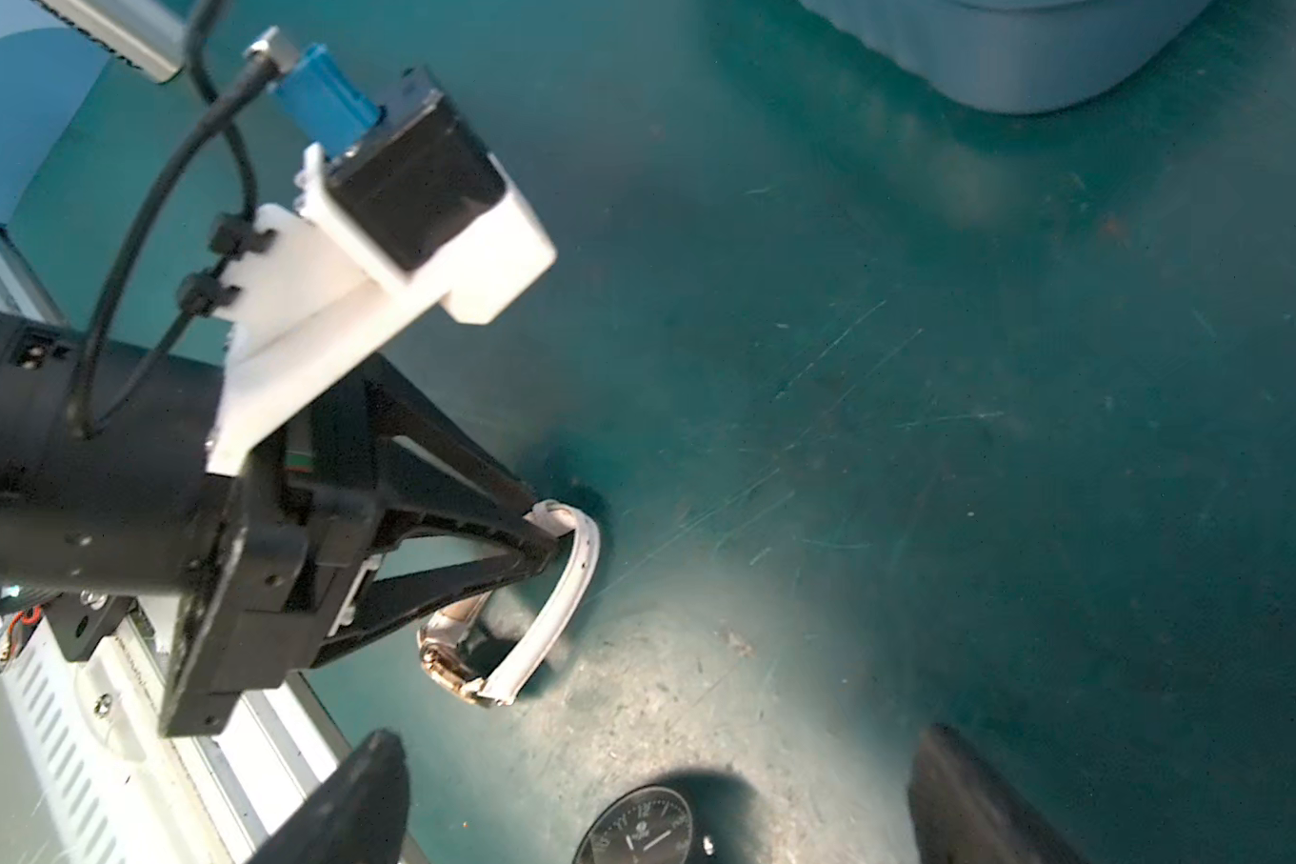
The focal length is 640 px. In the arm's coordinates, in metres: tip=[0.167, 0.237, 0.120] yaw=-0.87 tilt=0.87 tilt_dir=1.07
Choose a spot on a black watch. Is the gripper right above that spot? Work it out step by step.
Black watch: pixel (634, 848)
Going straight down, the gripper lands at: (801, 724)
Offset right in the image ≈ -0.043 m
Offset up in the image ≈ -0.029 m
Image right, in the arm's axes = (cos(yaw), sin(yaw)) = (cos(-0.87), sin(-0.87)) = (0.645, -0.764)
Image up, in the arm's axes = (-sin(yaw), cos(yaw)) = (0.764, 0.645)
Move = offset right × image right + offset up × image up = -0.043 × (0.645, -0.764) + (-0.029) × (0.764, 0.645) = (-0.050, 0.014) m
New position = tip + move = (0.167, 0.237) + (-0.050, 0.014) = (0.117, 0.251) m
Length of the move = √((-0.050)² + 0.014²) = 0.052 m
Lined up (within 0.02 m)? 0.052 ≥ 0.02, so no
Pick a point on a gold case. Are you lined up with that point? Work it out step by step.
Gold case: pixel (450, 660)
Going straight down, the gripper lands at: (801, 724)
Offset right in the image ≈ -0.118 m
Offset up in the image ≈ 0.016 m
Image right, in the arm's axes = (cos(yaw), sin(yaw)) = (cos(-0.87), sin(-0.87)) = (0.645, -0.764)
Image up, in the arm's axes = (-sin(yaw), cos(yaw)) = (0.764, 0.645)
Move = offset right × image right + offset up × image up = -0.118 × (0.645, -0.764) + 0.016 × (0.764, 0.645) = (-0.064, 0.100) m
New position = tip + move = (0.167, 0.237) + (-0.064, 0.100) = (0.103, 0.337) m
Length of the move = √((-0.064)² + 0.100²) = 0.119 m
Lined up (within 0.02 m)? 0.119 ≥ 0.02, so no
